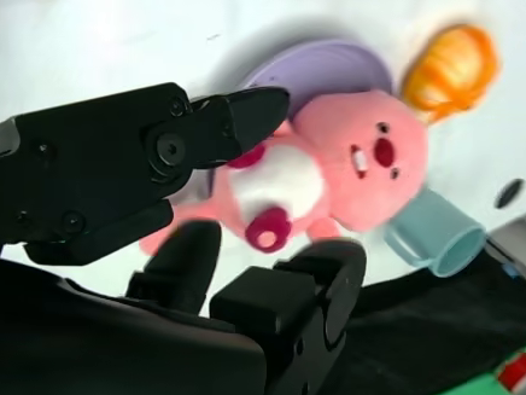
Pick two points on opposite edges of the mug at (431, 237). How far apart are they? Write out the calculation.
Physical span ≈ 8.5 cm
Edge pixels: (410, 264), (457, 207)
Apparent span = √((457 - 410)² + (264 - 207)²) = 74 px
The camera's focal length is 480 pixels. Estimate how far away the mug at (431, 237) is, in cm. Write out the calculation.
Distance from the camera = focal length × physical span / apparent span = 480 × 8.5 / 74 = 55.1 cm
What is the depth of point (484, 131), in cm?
58.2
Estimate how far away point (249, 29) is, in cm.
34.1
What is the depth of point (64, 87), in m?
0.298
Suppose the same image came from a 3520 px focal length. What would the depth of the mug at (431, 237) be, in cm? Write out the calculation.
Distance from the camera = focal length × physical span / apparent span = 3520 × 8.5 / 74 = 404.3 cm
